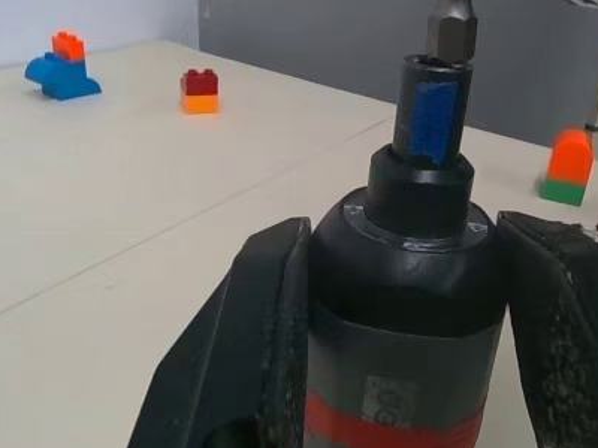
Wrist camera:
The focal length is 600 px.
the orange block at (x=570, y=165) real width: 3 cm
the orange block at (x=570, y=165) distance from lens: 47 cm
